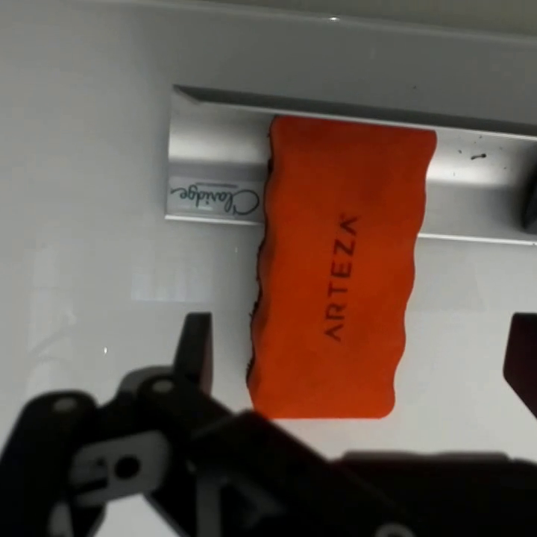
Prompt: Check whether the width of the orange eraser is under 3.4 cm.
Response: No.

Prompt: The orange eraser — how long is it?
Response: About 10.6 cm.

